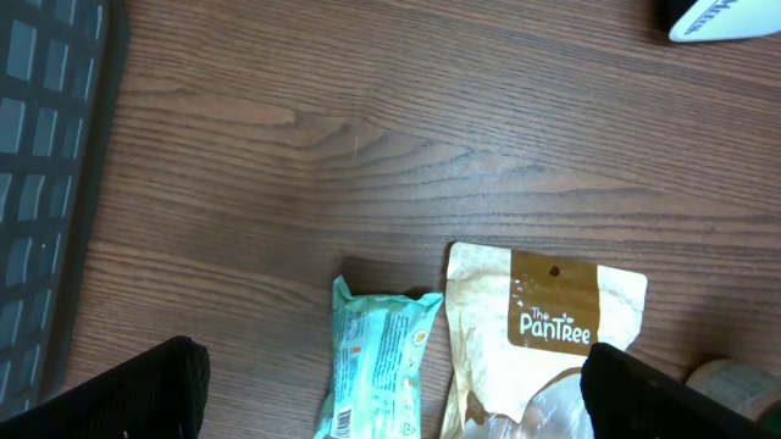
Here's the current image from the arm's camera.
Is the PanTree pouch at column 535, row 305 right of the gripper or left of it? The PanTree pouch at column 535, row 305? right.
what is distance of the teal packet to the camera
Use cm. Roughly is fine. It's 27 centimetres away.
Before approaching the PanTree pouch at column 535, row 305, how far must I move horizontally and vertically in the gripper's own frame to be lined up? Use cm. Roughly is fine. You'd move 10 centimetres right and 10 centimetres down.
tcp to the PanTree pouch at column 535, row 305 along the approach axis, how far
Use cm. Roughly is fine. 15 centimetres more.
